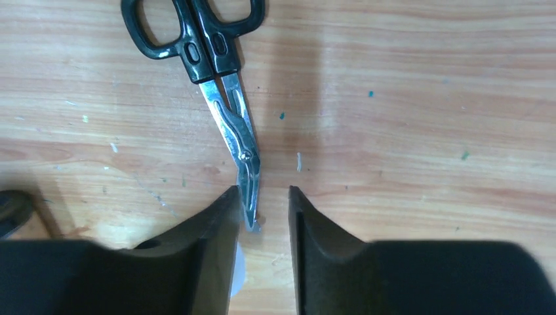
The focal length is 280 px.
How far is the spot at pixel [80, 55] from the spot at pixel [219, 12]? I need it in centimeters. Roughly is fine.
About 7 centimeters, straight-line.

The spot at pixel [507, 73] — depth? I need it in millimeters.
133 millimeters, roughly.

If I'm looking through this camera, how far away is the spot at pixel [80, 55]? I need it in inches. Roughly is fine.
Its depth is about 5 inches.

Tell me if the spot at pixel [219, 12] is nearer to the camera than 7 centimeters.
No

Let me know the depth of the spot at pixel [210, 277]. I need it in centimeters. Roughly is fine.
Roughly 10 centimeters from the viewpoint.

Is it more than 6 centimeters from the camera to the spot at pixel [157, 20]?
Yes

